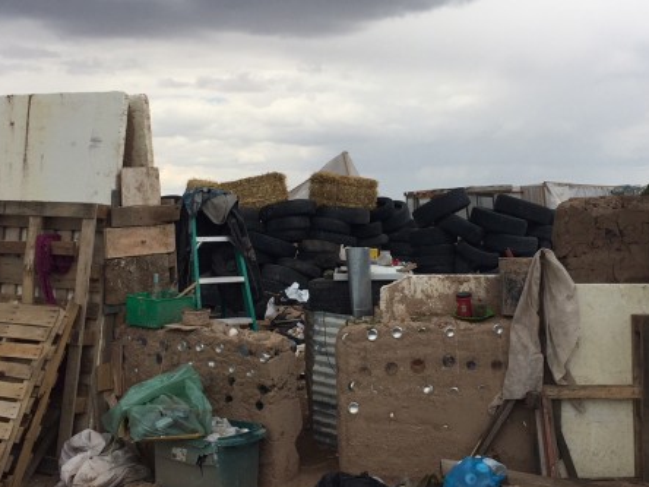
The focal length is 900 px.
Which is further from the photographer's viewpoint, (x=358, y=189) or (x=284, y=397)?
(x=358, y=189)

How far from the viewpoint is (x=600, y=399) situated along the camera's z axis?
22.8ft

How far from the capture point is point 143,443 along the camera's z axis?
828 cm

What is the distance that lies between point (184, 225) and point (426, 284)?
11.9 feet

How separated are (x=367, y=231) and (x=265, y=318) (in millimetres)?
4568

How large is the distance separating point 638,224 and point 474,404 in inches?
76.2

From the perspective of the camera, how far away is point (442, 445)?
7.24m

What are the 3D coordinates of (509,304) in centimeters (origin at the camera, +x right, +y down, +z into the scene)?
(148, 49, 721)

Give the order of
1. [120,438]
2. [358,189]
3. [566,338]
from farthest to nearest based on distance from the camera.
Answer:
1. [358,189]
2. [120,438]
3. [566,338]

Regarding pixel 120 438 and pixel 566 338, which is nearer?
pixel 566 338

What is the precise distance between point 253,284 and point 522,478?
496 centimetres

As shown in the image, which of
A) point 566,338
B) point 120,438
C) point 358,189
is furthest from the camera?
point 358,189

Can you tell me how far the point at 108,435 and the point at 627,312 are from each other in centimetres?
482

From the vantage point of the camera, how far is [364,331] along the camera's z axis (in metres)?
7.36

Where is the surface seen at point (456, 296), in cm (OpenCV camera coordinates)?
(110, 44, 746)

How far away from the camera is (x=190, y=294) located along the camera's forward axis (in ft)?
30.4

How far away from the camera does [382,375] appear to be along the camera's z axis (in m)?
7.32

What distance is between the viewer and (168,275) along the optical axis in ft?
31.0

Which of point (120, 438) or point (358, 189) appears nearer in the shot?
point (120, 438)

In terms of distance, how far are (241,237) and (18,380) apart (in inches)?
125

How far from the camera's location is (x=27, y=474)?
27.1 feet

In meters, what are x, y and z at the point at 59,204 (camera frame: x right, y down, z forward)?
(-2.69, -0.40, 9.26)

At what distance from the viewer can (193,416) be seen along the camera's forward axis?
7.63 m
